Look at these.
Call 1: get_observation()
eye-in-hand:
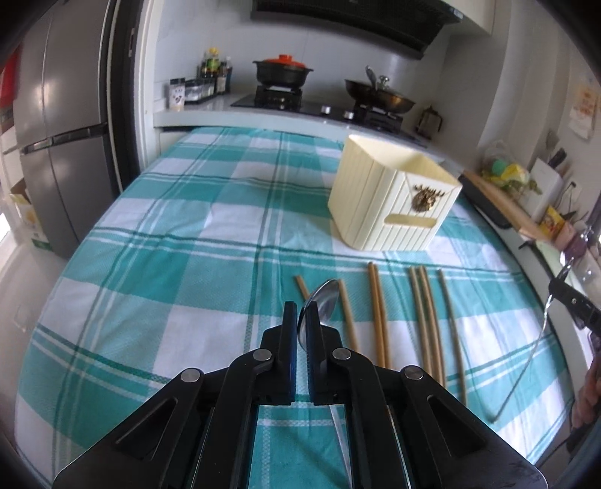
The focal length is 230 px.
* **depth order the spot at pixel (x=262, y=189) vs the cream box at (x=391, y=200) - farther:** the spot at pixel (x=262, y=189)
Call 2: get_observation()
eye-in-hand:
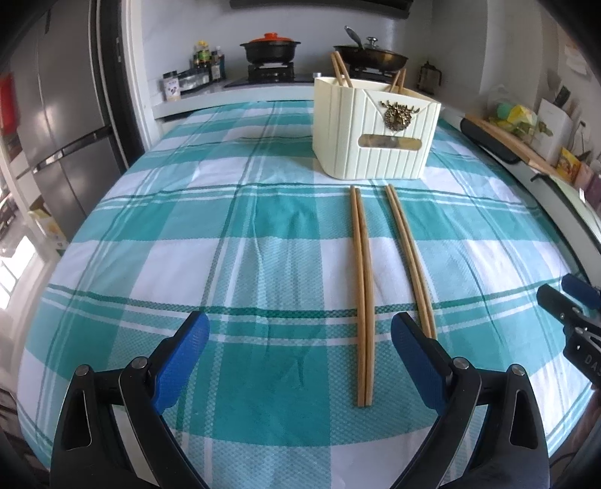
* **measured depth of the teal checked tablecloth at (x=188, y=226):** 23.2cm
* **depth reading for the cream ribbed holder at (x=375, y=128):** 24.1cm
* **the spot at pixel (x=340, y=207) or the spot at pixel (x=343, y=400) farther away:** the spot at pixel (x=340, y=207)
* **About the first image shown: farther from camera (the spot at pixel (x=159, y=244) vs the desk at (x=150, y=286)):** the spot at pixel (x=159, y=244)
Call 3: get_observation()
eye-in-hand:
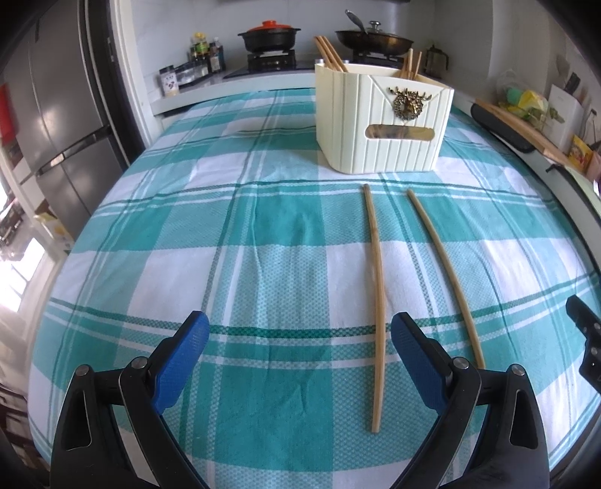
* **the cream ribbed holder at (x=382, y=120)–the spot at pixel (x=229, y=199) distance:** 18.9cm
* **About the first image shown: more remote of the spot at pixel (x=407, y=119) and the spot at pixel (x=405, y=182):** the spot at pixel (x=407, y=119)
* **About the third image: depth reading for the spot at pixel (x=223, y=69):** 85.3cm
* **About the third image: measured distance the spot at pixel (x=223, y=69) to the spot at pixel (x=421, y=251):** 121.0cm
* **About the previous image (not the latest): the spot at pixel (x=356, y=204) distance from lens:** 24.6cm
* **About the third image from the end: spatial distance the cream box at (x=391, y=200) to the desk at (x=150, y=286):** 28.5cm
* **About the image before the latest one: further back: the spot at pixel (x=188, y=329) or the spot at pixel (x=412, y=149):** the spot at pixel (x=412, y=149)
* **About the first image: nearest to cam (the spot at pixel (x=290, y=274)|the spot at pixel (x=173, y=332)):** the spot at pixel (x=173, y=332)
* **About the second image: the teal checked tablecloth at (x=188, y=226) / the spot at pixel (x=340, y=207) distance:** 16.9cm
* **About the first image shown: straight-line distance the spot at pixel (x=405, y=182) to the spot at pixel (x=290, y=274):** 16.8cm
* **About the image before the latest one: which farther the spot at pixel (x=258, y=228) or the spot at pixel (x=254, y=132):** the spot at pixel (x=254, y=132)
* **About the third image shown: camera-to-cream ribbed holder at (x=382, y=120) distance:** 21.2cm
